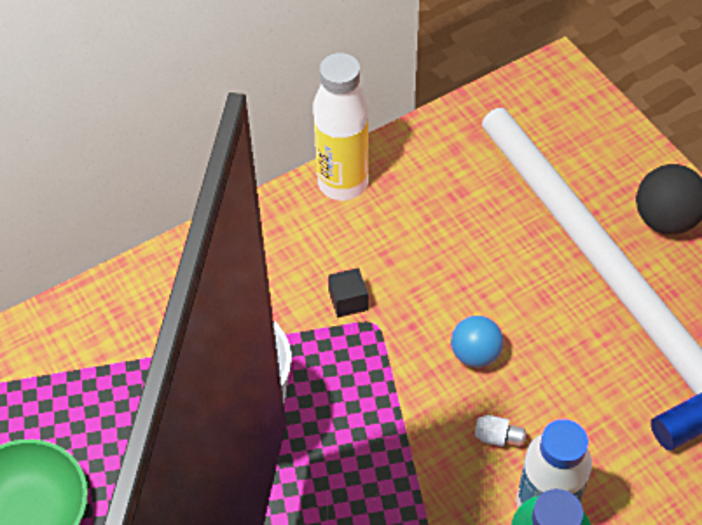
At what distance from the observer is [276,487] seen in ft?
2.98

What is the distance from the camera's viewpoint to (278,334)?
867 mm

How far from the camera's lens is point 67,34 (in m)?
1.17

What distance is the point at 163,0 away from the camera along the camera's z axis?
3.948 ft

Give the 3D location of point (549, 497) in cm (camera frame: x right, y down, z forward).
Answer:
(12.3, 14.6, 78.1)

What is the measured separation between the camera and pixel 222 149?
1.836ft

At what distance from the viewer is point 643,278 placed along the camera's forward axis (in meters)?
0.98

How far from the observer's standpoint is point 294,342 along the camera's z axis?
3.209 feet

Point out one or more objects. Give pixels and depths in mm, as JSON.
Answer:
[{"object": "ball", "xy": [477, 340], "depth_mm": 934}, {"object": "hammer", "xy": [643, 302], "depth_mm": 966}, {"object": "bowl", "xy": [20, 501], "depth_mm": 901}]

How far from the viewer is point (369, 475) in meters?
0.91
